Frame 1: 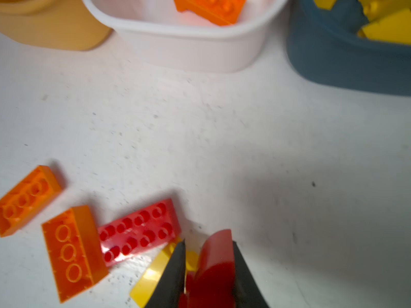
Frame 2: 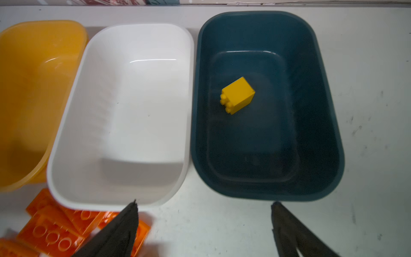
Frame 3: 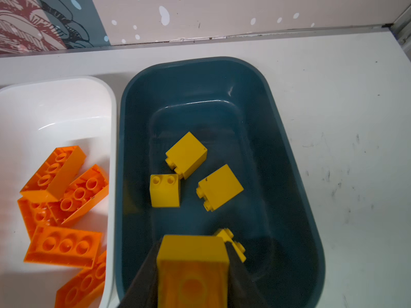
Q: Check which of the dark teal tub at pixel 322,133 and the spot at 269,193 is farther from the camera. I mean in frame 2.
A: the dark teal tub at pixel 322,133
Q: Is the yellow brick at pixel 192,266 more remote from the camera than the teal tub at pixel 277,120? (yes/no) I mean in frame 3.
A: no
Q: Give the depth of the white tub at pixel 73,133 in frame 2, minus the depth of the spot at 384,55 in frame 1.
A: 8.4 cm
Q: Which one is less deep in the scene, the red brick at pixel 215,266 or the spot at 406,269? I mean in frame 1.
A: the red brick at pixel 215,266
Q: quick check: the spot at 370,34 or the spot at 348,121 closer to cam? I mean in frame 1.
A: the spot at 370,34
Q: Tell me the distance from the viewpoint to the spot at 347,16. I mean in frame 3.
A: 34.2 cm
